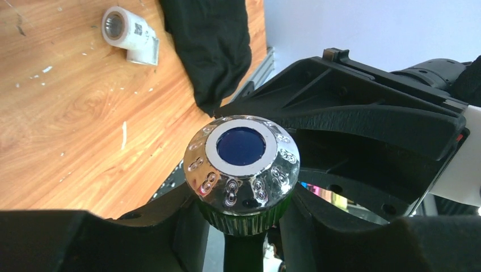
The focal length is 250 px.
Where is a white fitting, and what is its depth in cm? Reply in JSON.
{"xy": [127, 33], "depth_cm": 23.8}
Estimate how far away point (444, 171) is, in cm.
13.8
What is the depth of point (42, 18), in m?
0.201
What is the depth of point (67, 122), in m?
0.233
